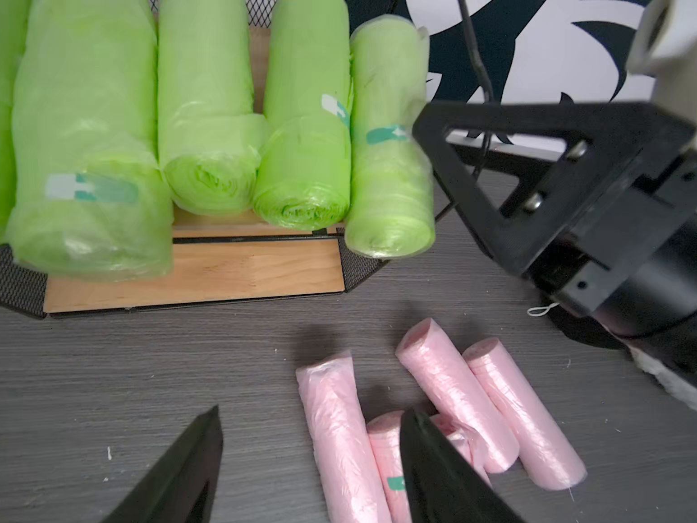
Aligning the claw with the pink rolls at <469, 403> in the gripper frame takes 161mm right and 164mm down.
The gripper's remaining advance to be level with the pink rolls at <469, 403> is 144mm.
